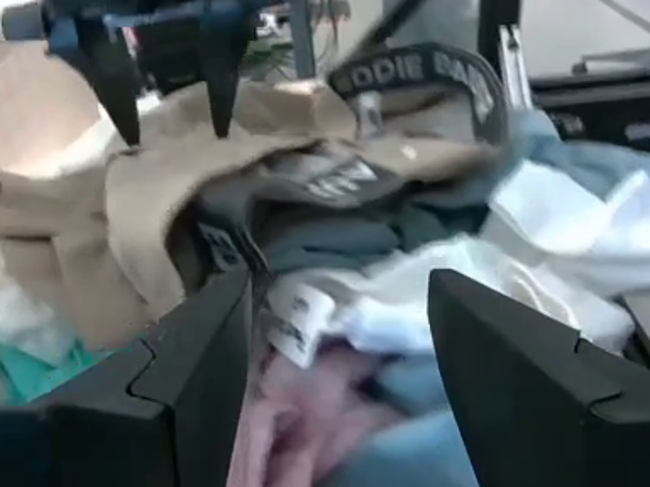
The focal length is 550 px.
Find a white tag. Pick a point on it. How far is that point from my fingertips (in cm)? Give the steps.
Where the fingertips would meet: pixel (349, 297), depth: about 11.0 cm
White tag: pixel (303, 306), depth: about 26.3 cm
Ahead = object depth - fingertip depth = 26.3 - 11.0 = 15.3 cm
Right of the fingertips: about -0.8 cm
Down from the fingertips: about 3.2 cm
Distance = sqrt(ahead^2 + right^2 + down^2) = sqrt(15.3^2 + (-0.8)^2 + 3.2^2) = 15.7 cm
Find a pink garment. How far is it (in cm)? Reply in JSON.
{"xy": [307, 421], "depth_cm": 25.1}
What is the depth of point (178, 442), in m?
0.060
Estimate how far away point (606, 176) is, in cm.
31.1
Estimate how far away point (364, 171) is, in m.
0.307
